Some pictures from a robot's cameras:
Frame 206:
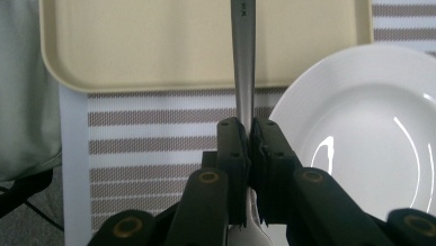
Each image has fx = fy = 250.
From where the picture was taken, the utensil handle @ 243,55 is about 0.099 meters away.
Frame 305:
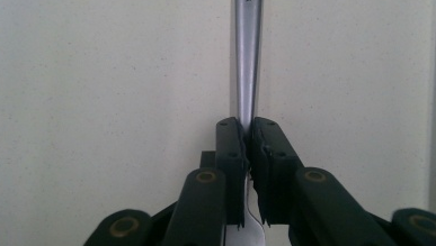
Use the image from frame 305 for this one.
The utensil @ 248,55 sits 0.107 meters from the camera.
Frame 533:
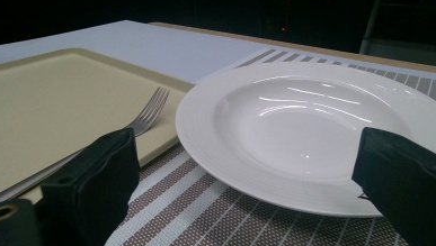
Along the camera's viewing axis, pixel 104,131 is 0.241 meters out.
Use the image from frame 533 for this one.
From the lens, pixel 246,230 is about 0.145 meters away.
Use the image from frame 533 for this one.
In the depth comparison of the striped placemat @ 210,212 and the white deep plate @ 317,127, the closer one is the striped placemat.
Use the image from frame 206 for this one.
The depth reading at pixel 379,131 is 0.216 meters.
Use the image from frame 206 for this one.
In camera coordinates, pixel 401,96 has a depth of 0.203 meters.
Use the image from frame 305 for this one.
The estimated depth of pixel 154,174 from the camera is 0.115 meters.
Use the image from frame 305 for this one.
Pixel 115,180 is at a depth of 0.114 meters.
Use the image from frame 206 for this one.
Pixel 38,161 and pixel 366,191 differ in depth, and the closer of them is pixel 366,191.
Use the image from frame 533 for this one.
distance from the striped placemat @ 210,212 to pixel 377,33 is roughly 1.763 meters
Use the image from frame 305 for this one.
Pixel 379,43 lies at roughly 0.115 meters from the camera.
